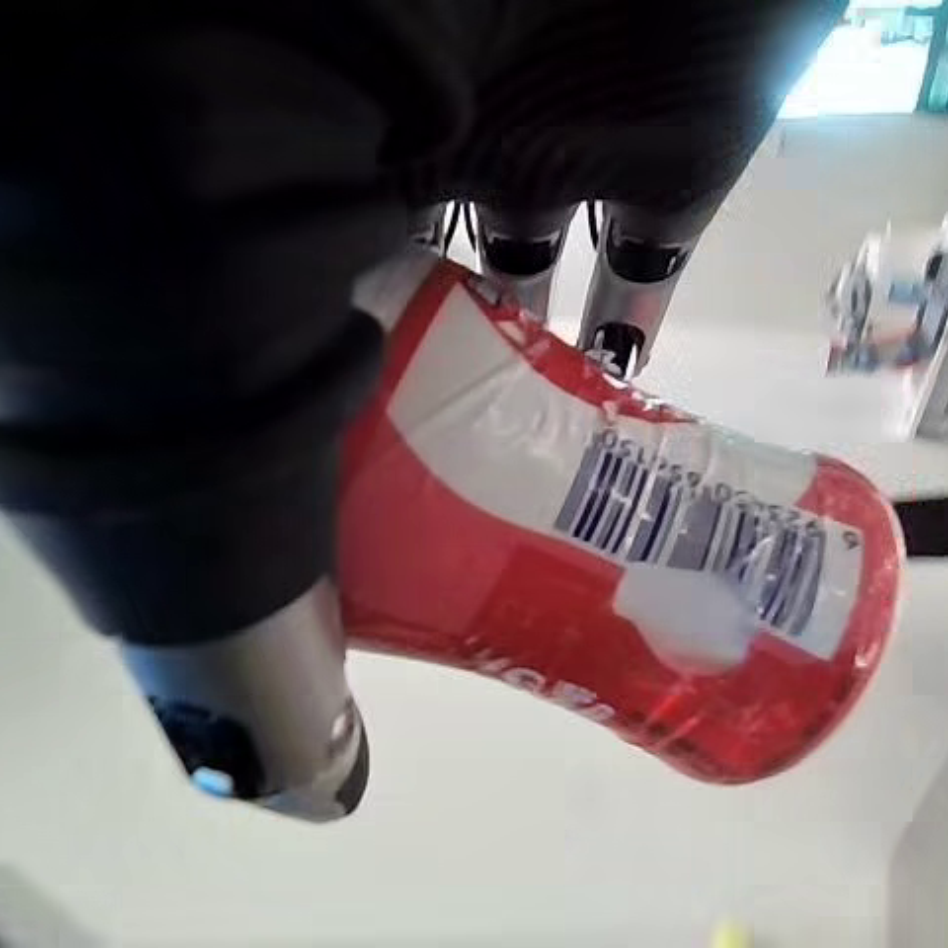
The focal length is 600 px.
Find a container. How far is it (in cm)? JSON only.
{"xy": [597, 573], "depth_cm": 8.6}
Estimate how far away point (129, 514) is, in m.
0.06
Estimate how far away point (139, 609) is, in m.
0.06
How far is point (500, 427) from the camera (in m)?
0.09
